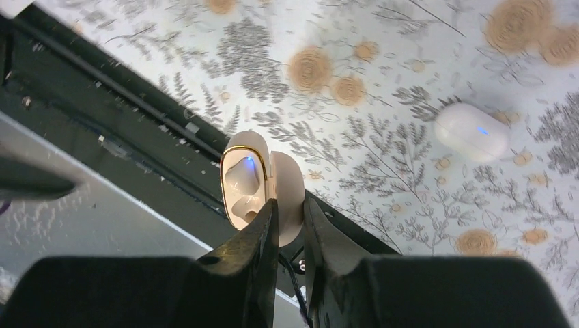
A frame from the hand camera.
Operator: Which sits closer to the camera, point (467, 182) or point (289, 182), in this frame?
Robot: point (289, 182)
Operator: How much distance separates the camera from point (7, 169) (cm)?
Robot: 7.7 centimetres
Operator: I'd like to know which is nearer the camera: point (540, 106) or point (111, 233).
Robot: point (540, 106)
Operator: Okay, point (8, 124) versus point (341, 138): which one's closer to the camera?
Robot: point (341, 138)
